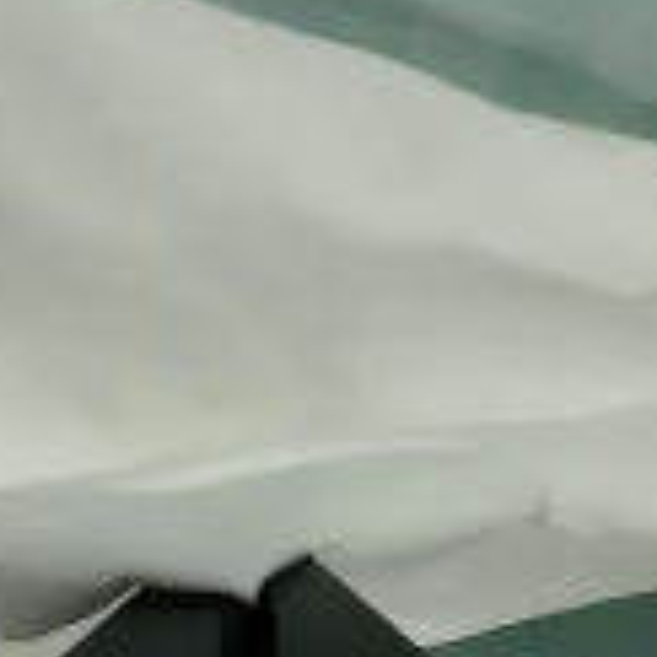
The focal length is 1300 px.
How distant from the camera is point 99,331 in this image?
28.5 cm

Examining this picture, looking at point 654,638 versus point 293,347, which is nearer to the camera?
point 293,347

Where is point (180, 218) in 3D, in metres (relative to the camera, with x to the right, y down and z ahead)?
(-0.033, -0.025, 0.289)

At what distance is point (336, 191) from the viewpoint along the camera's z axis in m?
0.318

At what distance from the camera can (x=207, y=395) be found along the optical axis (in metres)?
0.313

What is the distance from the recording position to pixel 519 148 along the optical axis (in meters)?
0.364

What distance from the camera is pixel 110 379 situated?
0.291 m

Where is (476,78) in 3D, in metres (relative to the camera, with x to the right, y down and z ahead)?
(0.038, -0.065, 0.342)

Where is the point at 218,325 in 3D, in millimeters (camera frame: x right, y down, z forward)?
(-26, -1, 307)

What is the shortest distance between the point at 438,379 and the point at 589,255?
6.5 cm

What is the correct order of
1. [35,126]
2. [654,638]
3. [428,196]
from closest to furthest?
[35,126] → [428,196] → [654,638]

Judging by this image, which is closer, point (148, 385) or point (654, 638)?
point (148, 385)

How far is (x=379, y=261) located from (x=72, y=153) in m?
0.098

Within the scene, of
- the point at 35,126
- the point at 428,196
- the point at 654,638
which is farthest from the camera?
the point at 654,638

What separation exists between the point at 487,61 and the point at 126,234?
116mm

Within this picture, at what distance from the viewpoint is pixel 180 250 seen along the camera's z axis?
292 millimetres

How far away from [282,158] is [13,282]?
7.3 centimetres

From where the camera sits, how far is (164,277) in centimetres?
29.2

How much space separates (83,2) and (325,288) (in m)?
0.102

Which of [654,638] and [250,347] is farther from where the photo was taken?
[654,638]

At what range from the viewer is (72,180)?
0.267 metres

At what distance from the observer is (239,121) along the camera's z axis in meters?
0.292

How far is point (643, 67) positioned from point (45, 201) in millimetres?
205
